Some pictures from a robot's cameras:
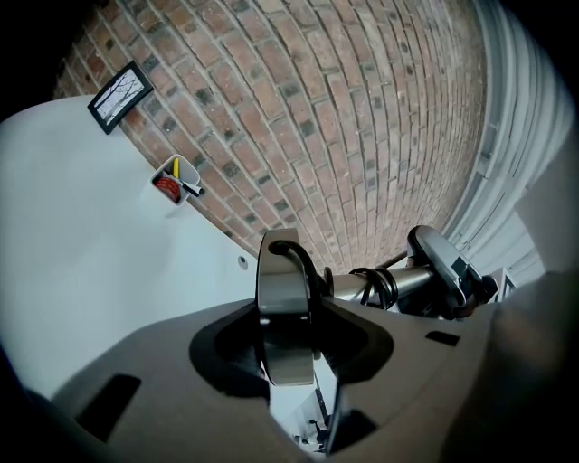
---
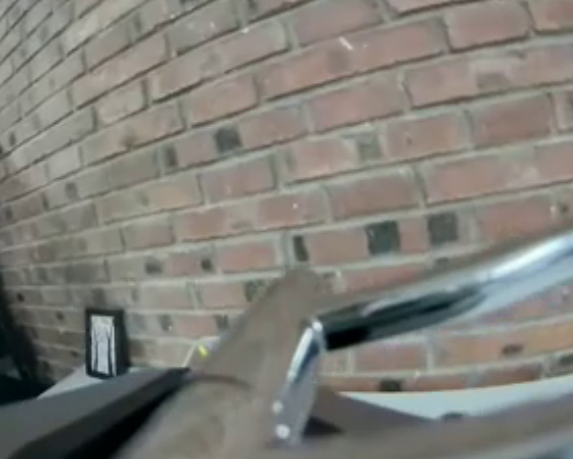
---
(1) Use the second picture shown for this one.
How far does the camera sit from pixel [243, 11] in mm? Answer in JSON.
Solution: {"value_mm": 375}
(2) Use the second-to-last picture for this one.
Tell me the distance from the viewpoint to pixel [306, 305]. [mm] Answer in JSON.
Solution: {"value_mm": 92}
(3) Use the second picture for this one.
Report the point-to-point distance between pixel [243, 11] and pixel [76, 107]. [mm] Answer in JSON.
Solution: {"value_mm": 359}
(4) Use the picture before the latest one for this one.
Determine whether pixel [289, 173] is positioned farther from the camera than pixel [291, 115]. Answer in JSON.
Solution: {"value": true}
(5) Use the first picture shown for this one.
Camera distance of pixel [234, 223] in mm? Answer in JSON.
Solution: {"value_mm": 468}
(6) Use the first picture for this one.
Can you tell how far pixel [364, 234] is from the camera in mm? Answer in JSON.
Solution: {"value_mm": 713}
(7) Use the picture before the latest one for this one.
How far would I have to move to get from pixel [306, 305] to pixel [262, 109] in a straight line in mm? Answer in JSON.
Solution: {"value_mm": 381}
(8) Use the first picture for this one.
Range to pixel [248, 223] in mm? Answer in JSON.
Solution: {"value_mm": 484}
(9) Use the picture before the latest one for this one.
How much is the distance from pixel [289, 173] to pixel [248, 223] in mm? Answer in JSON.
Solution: {"value_mm": 231}
